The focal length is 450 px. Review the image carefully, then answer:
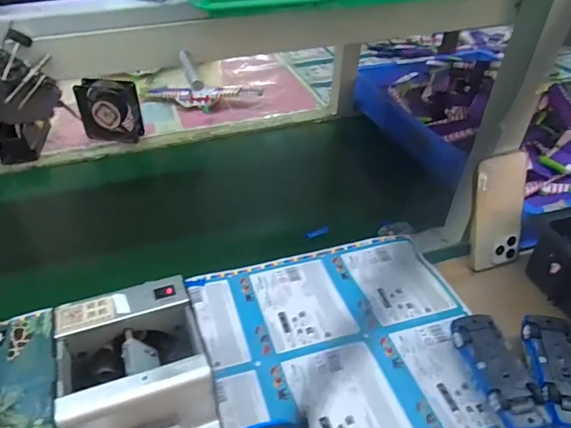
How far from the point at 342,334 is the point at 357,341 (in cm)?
2.0

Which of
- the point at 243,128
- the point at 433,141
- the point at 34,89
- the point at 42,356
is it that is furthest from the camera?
the point at 243,128

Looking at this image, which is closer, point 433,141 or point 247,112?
point 433,141

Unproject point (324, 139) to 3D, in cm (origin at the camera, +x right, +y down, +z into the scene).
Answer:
(8.8, -16.8, 102.6)

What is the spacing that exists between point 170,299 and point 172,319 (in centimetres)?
2.6

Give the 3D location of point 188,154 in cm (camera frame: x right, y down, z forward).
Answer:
(-20.9, -12.7, 95.4)

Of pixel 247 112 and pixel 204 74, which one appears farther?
pixel 204 74

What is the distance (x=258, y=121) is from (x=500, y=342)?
68.6 cm

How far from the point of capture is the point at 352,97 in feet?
3.38

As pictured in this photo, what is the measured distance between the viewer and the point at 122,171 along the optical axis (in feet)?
2.99

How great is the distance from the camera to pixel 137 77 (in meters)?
1.15

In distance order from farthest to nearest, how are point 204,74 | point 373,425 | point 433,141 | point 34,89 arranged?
point 204,74 > point 433,141 > point 373,425 > point 34,89

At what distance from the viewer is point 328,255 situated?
2.238 ft

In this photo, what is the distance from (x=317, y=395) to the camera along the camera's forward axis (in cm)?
50.7

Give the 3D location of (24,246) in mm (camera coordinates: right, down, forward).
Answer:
(-540, 67, 893)

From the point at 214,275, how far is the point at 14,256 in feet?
1.75

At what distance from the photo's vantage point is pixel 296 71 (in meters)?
1.22

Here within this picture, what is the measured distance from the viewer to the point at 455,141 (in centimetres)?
81.8

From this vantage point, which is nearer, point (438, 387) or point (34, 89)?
point (34, 89)

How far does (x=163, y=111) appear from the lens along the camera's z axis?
41.08 inches

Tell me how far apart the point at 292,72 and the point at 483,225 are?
2.385 feet

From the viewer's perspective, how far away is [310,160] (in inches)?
40.79

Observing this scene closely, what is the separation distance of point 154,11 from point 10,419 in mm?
457
